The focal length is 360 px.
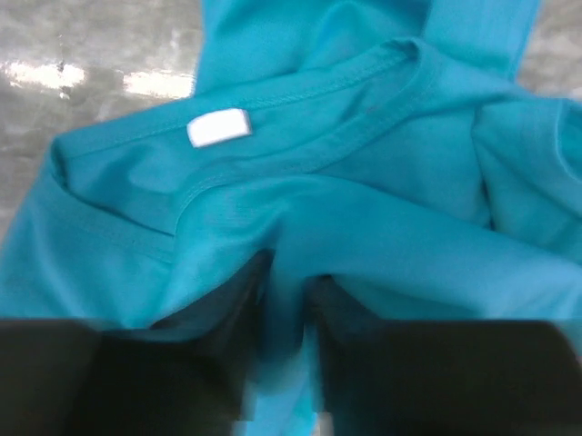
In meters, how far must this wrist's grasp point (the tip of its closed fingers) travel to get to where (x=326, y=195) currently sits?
0.032

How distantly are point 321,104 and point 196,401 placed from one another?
136 millimetres

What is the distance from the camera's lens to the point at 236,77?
16.4 cm

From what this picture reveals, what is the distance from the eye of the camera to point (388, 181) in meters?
0.179

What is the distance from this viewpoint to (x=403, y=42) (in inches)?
6.07

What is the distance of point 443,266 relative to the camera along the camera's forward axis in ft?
0.446

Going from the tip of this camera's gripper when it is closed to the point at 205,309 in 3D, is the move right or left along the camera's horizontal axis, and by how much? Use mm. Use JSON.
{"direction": "left", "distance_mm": 17}

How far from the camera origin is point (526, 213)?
182 millimetres

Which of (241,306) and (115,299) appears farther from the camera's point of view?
(115,299)

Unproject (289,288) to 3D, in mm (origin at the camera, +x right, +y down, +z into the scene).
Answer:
(-3, 26, 127)

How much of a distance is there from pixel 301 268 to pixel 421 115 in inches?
3.75

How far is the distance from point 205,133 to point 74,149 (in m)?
0.068

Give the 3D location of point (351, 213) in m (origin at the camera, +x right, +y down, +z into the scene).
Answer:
(0.022, -0.001, 0.146)

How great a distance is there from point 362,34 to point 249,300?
13.4 centimetres

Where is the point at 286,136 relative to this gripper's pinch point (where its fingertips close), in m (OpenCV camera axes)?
(0.000, -0.056, 0.019)

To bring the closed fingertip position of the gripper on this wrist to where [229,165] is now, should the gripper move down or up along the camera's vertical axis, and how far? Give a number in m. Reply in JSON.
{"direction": "up", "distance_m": 0.041}

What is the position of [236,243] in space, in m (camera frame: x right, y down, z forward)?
(-0.024, 0.011, 0.143)

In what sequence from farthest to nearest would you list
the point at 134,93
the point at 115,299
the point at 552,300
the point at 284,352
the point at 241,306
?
1. the point at 115,299
2. the point at 134,93
3. the point at 552,300
4. the point at 284,352
5. the point at 241,306

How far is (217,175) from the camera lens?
0.518 ft

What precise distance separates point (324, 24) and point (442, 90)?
0.206 ft

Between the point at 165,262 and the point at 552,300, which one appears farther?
the point at 165,262

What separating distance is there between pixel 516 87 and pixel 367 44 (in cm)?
7.3

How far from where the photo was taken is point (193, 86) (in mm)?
164

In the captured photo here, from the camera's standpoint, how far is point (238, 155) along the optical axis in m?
0.167

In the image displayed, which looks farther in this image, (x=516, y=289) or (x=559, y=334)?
(x=516, y=289)

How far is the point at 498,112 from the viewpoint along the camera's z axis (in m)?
0.163

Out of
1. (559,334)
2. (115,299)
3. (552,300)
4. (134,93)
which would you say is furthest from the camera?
(115,299)
